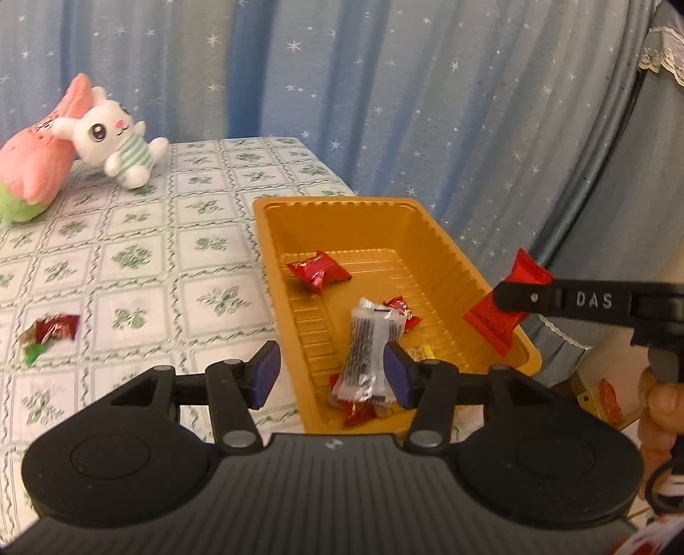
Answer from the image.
i need the depth for the spot at pixel (303,336)
Answer in a sentence.
Answer:
Seen from the camera, the spot at pixel (303,336) lies at a depth of 29.5cm.
the spot at pixel (538,81) further from lens than the spot at pixel (544,351)
Answer:
no
What's the depth to the spot at pixel (434,142)? Answer in a sentence.
Answer:
Looking through the camera, the spot at pixel (434,142) is about 75.2cm away.
